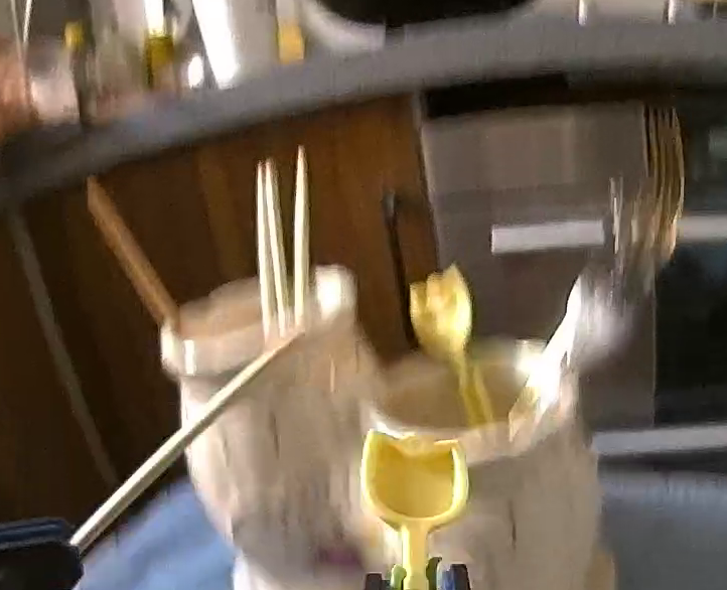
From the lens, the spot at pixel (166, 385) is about 694 millimeters away.
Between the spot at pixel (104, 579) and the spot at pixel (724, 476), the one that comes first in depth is the spot at pixel (104, 579).
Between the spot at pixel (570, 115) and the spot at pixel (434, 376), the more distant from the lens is the spot at pixel (570, 115).
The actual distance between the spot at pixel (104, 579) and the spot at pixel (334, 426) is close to 211 millimeters.
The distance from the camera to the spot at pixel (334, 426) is 224 millimeters.
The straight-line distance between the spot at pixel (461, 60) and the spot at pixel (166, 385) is 472 millimeters.
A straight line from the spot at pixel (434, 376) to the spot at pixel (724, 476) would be 499 millimeters long.
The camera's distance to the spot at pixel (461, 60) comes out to 497 millimeters.
